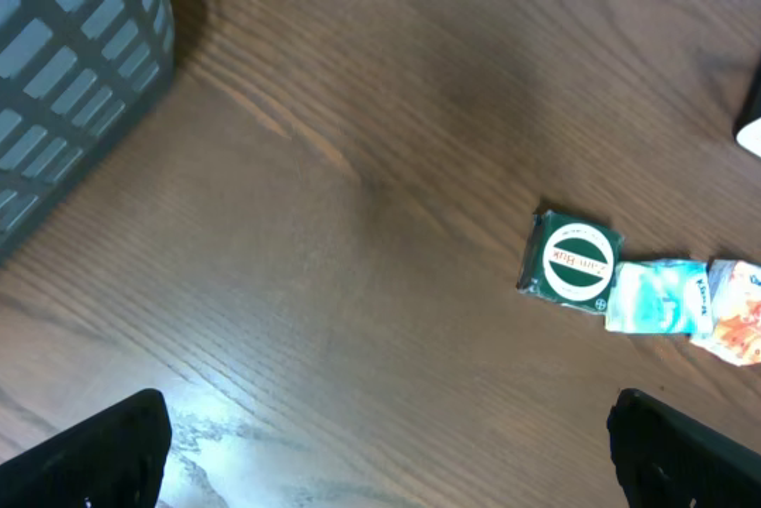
Q: Tell me how long the teal packet near (658, 304) is, end to end. Tell me briefly.
A: The longest visible dimension of the teal packet near (658, 304) is 7.6 centimetres.
Q: For a 10 centimetres opening, is the teal packet near (658, 304) narrow enough?
A: yes
Q: 11 centimetres of clearance, enough for the green packet near (571, 256)?
A: yes
Q: how far away is the teal packet near (658, 304) from the camera in this shot
Tell me briefly.
A: From the lens, the teal packet near (658, 304) is about 33.2 centimetres away.
